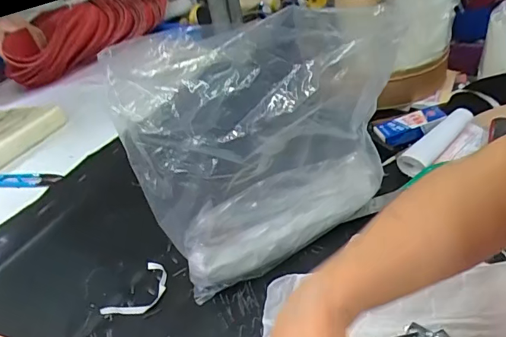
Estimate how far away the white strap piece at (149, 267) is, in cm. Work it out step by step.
Edge pixels: (105, 316), (160, 263)
True span ≈ 8.9 cm
Span in the image = √((160 - 105)² + (316 - 263)²) = 76 px
Focal length ≈ 440 px
Depth = focal length · true span / span in the image = 440 · 8.9 / 76 = 51.5 cm
